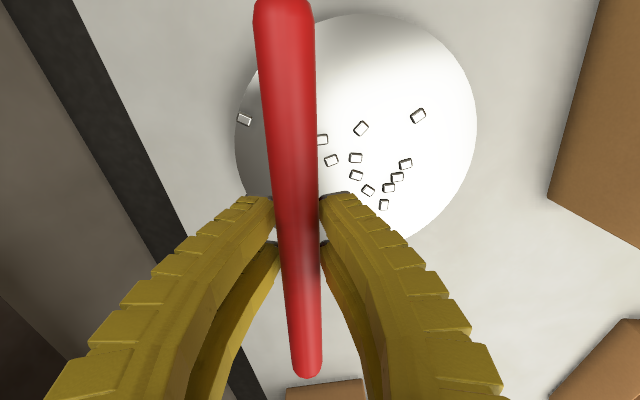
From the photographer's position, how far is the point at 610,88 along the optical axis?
0.434 m

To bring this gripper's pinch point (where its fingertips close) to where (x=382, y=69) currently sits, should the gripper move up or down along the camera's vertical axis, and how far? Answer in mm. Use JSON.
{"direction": "up", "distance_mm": 228}

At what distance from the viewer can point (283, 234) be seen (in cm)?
12.2

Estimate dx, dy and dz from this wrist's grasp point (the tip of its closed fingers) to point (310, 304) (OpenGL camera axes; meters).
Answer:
(0.006, -0.041, 0.002)

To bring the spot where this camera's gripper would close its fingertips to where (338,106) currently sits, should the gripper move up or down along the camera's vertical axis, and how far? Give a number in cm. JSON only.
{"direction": "up", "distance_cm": 17.7}

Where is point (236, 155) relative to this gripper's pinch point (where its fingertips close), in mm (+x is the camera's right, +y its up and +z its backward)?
(-142, 99, -327)

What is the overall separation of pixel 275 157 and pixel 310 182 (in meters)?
0.018

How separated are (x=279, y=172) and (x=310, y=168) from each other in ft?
0.043

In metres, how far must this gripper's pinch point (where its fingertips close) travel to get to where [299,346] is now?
0.075

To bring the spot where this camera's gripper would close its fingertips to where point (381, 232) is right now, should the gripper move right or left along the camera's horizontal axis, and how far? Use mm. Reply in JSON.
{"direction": "right", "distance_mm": 36}

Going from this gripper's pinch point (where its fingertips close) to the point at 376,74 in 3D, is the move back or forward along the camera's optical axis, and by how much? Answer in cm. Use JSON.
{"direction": "forward", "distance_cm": 27.3}

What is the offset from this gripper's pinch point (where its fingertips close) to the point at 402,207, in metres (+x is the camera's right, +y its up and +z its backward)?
(0.182, 0.002, -0.389)

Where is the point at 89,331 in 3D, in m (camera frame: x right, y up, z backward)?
(-0.982, -0.560, -1.098)

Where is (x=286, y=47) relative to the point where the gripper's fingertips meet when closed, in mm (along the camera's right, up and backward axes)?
(0, 69, 59)

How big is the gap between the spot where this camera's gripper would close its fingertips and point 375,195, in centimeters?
39.5

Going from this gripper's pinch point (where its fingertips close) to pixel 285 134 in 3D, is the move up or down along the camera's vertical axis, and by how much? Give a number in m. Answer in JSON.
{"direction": "up", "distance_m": 0.043}

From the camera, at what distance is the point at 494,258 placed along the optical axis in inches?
26.96

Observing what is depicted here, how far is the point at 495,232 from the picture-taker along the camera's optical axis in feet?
2.118

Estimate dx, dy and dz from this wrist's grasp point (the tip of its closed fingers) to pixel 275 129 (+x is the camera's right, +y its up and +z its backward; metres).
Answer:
(-0.006, 0.045, 0.046)

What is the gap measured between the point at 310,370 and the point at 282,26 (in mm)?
191
